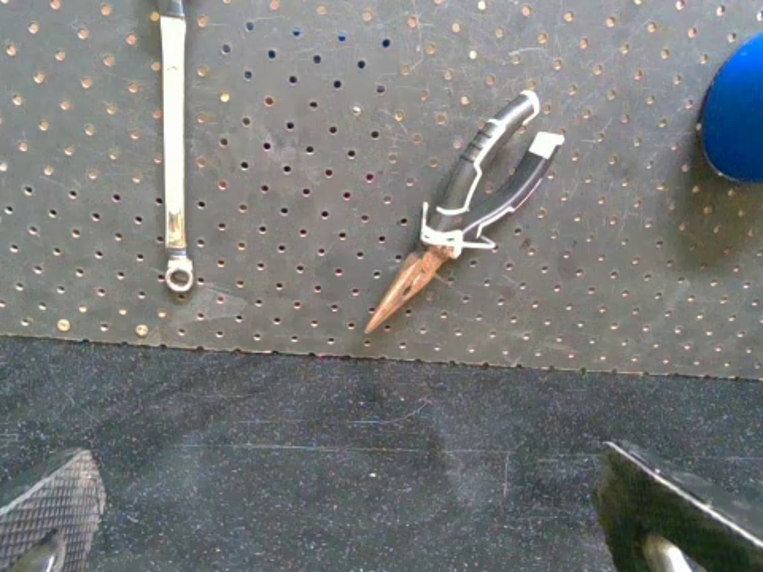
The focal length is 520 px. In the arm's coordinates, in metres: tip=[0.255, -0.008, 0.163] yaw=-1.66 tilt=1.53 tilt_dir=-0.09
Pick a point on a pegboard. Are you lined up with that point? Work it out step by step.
Pegboard: pixel (665, 270)
Going straight down, the gripper lands: below the image
Error right in the image ≈ 0.237 m
Error up in the image ≈ 0.266 m
Image right, in the arm's axes = (cos(yaw), sin(yaw)) = (cos(-1.66), sin(-1.66)) = (-0.089, -0.996)
Image up, in the arm's axes = (-sin(yaw), cos(yaw)) = (0.996, -0.089)
Move = error right × image right + error up × image up = 0.237 × (-0.089, -0.996) + 0.266 × (0.996, -0.089) = (0.244, -0.260) m
Target = tip + move = (0.255, -0.008) + (0.244, -0.260) = (0.499, -0.268) m
Length of the move = √(0.244² + (-0.260)²) = 0.357 m
Lined up (within 0.02 m)? 0.357 ≥ 0.02, so no
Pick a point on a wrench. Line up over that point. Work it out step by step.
Wrench: pixel (183, 261)
Going straight down, the gripper lands: below the image
Error right in the image ≈ -0.097 m
Error up in the image ≈ 0.235 m
Image right, in the arm's axes = (cos(yaw), sin(yaw)) = (cos(-1.66), sin(-1.66)) = (-0.089, -0.996)
Image up, in the arm's axes = (-sin(yaw), cos(yaw)) = (0.996, -0.089)
Move = error right × image right + error up × image up = -0.097 × (-0.089, -0.996) + 0.235 × (0.996, -0.089) = (0.243, 0.076) m
Target = tip + move = (0.255, -0.008) + (0.243, 0.076) = (0.498, 0.068) m
Length of the move = √(0.243² + 0.076²) = 0.255 m
Lined up before moving (within 0.02 m)? 0.255 ≥ 0.02, so no
